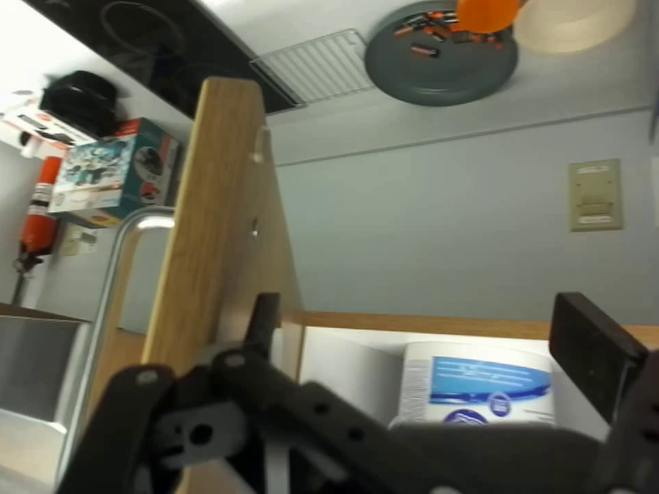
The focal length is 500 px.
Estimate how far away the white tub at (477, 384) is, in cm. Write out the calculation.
True size ≈ 13.4 cm
Edge pixels: (400, 382), (551, 383)
Size in the image = √((551 - 400)² + (383 - 382)²) = 151 px
Depth = focal length × true size / size in the image = 500 × 13.4 / 151 = 44.4 cm
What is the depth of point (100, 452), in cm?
8.7
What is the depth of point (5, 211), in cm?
156.5
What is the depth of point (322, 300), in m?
1.008
